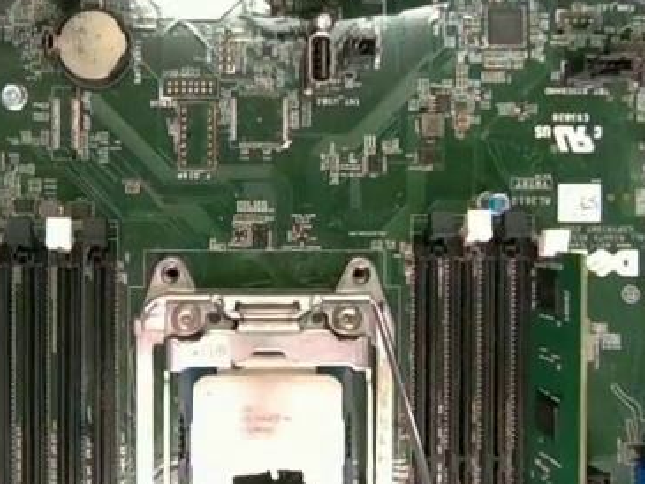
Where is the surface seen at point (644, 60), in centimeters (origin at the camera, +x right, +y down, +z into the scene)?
(9.5, -5.4, 22.1)

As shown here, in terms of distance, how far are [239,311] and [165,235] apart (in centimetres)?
3.1

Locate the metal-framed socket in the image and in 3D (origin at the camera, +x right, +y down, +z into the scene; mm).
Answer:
(262, 317), at (-18, 21, 201)

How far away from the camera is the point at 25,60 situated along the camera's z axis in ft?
0.639

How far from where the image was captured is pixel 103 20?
19.2 centimetres

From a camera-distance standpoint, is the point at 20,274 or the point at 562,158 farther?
the point at 562,158

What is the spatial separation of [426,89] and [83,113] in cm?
10.2

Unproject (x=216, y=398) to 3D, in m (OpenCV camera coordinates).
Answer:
(-0.030, 0.044, 0.197)

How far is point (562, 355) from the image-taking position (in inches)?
7.67

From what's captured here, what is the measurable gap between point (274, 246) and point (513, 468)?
96 millimetres

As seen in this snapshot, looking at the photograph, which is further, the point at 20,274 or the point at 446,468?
the point at 446,468

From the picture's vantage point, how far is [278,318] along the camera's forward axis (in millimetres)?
202

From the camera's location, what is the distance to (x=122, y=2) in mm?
199

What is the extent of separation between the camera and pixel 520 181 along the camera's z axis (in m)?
0.218

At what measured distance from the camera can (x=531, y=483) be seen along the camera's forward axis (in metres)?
0.213

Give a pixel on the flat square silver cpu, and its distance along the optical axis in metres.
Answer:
(269,431), 0.200 metres

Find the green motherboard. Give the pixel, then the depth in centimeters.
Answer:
[253,143], 20.5 centimeters

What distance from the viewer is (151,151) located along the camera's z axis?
0.201 meters

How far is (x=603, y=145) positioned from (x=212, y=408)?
140 millimetres
